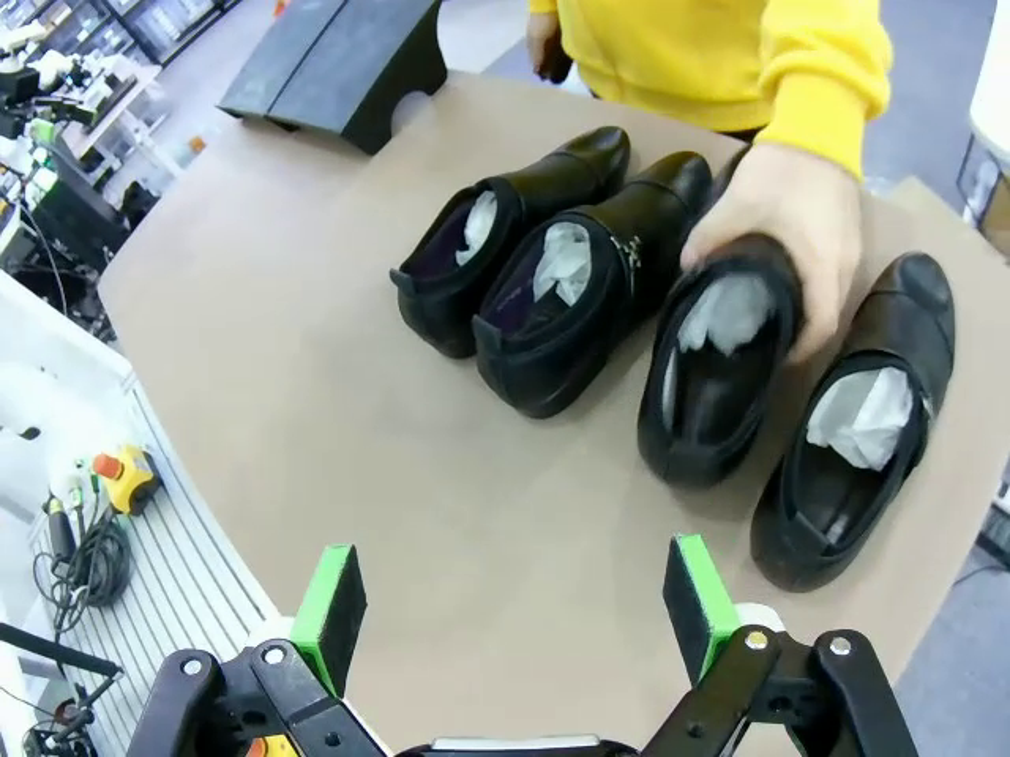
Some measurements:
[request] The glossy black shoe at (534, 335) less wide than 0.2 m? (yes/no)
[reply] Yes
